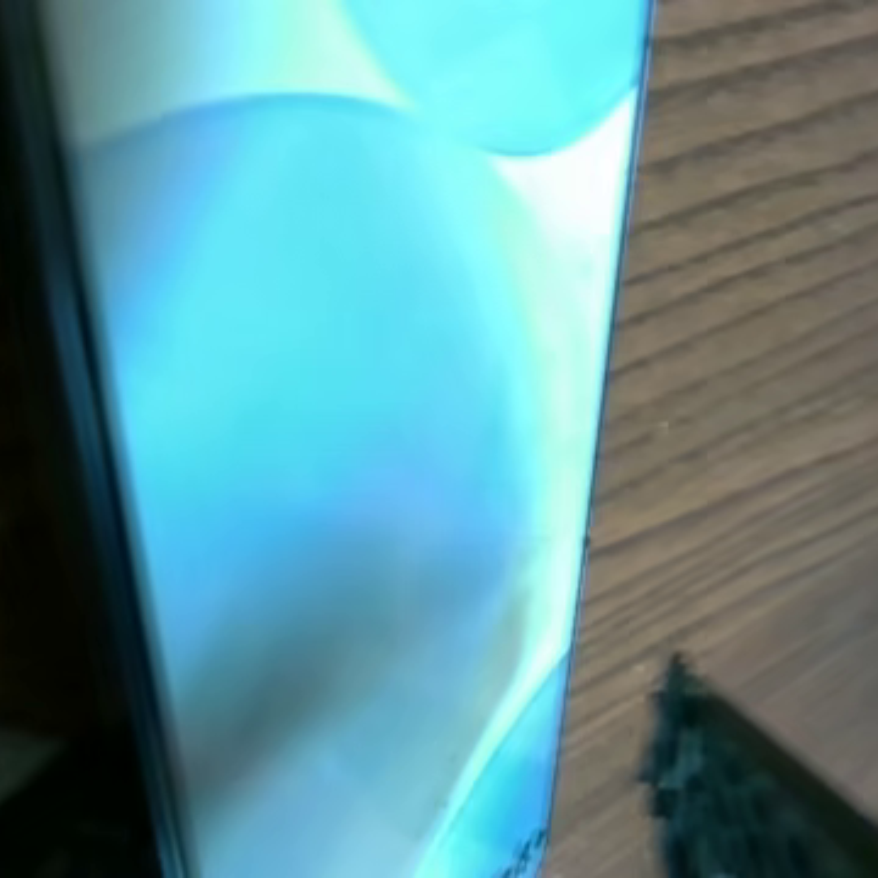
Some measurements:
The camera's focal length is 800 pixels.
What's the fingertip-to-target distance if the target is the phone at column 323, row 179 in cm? approximately 6.2 centimetres
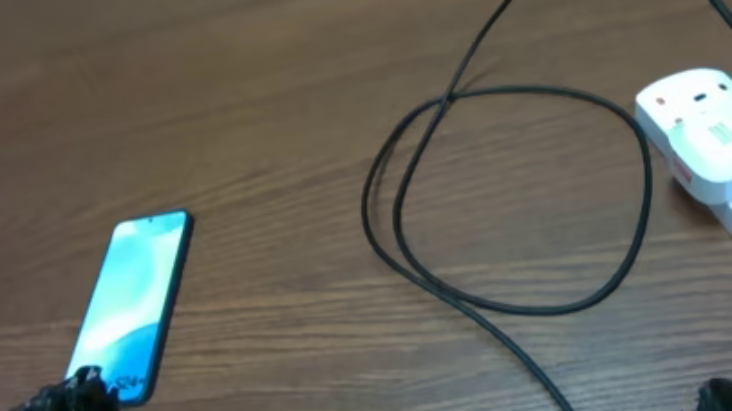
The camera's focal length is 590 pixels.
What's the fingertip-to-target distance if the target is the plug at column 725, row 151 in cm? approximately 30.1 centimetres
